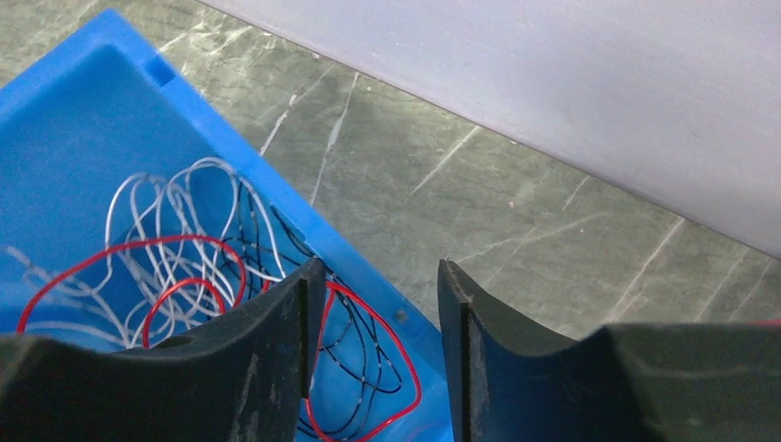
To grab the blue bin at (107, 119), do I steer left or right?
left
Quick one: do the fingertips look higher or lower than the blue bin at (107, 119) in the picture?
lower
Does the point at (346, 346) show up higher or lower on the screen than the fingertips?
lower
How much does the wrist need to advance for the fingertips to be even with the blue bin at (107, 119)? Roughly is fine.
around 6cm
